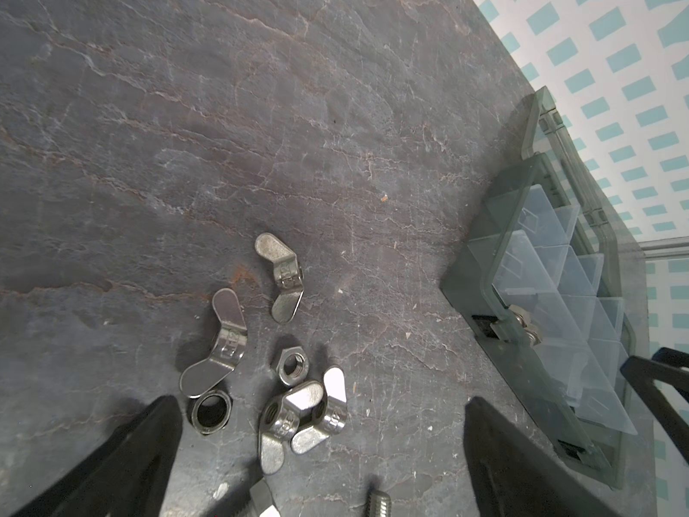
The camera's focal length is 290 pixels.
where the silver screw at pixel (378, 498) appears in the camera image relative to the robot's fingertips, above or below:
Below
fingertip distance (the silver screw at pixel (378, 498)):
16 cm
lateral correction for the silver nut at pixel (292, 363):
Left
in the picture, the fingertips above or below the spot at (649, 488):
Above
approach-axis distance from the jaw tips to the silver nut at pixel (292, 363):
8 cm
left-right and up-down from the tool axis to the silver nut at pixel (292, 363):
Left 2 cm, down 6 cm
